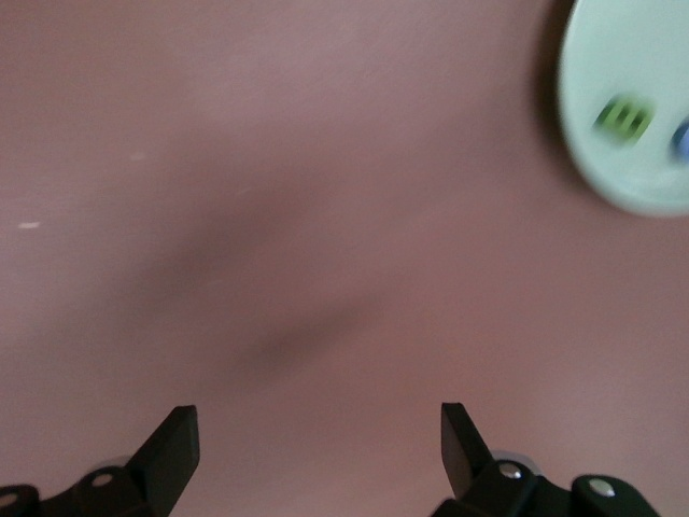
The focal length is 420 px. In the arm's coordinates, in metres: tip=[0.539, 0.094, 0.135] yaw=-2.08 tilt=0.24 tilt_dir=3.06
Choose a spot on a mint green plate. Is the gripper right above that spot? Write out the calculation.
Mint green plate: at (626, 49)
Going straight down, the gripper lands at: (309, 280)
Error right in the picture ≈ 0.207 m
Error up in the picture ≈ 0.150 m
Picture right, in the arm's axes = (cos(yaw), sin(yaw)) = (cos(-2.08), sin(-2.08)) = (-0.487, -0.873)
Picture up, in the arm's axes = (-sin(yaw), cos(yaw)) = (0.873, -0.487)
Move = error right × picture right + error up × picture up = 0.207 × (-0.487, -0.873) + 0.150 × (0.873, -0.487) = (0.030, -0.254) m
Goal = tip + move = (0.539, 0.094) + (0.030, -0.254) = (0.569, -0.160) m
Length of the move = √(0.030² + (-0.254)²) = 0.256 m
Lined up (within 0.02 m)? 0.256 ≥ 0.02, so no
